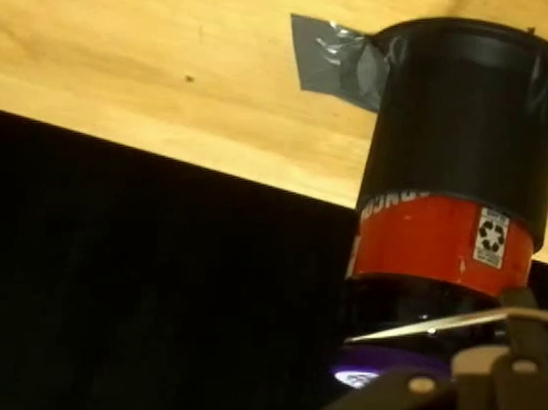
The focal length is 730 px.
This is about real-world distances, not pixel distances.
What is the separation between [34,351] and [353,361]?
45.6 cm

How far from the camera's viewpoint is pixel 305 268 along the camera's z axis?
0.695m

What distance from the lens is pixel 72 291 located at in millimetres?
666

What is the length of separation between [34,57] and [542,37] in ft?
0.936

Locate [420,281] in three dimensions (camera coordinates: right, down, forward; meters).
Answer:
(0.053, 0.028, 0.259)

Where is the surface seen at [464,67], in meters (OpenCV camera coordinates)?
(0.074, -0.054, 0.277)

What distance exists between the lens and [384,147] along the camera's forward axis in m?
0.293

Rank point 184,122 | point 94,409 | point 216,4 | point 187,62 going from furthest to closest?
point 94,409
point 184,122
point 187,62
point 216,4

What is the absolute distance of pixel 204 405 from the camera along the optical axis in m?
0.648

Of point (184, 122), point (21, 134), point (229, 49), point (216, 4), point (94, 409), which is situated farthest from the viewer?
point (21, 134)

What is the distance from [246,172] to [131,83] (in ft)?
0.393

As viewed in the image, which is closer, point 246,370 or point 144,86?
point 144,86

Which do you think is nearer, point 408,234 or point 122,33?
point 408,234

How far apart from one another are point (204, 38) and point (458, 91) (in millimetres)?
134

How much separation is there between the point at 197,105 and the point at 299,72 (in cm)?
9.6

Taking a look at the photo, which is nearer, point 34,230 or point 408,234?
point 408,234

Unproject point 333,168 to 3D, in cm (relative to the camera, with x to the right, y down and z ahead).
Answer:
(4.0, -2.4, 48.1)

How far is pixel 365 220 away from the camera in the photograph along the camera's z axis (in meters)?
0.288

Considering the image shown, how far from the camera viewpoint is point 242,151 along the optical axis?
1.621ft

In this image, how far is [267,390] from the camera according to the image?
65.4 cm

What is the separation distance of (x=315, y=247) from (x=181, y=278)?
0.126 meters

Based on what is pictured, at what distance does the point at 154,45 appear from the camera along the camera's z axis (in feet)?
1.249

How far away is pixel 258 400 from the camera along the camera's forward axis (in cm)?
65.1
